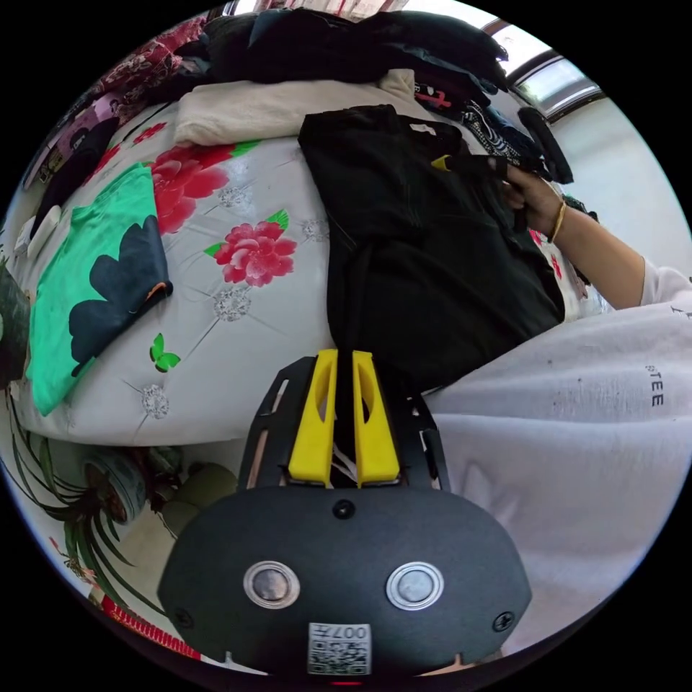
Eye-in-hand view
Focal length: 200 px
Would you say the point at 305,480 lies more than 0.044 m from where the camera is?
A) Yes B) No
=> A
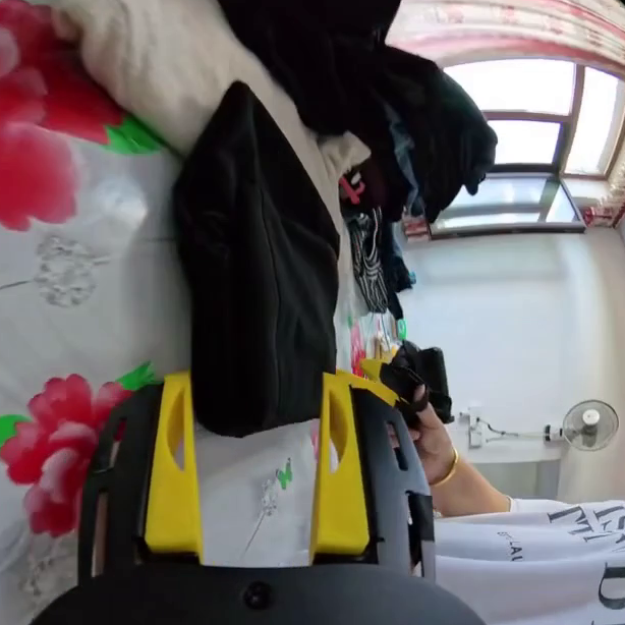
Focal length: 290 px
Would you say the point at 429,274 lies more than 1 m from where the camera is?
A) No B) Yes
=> B
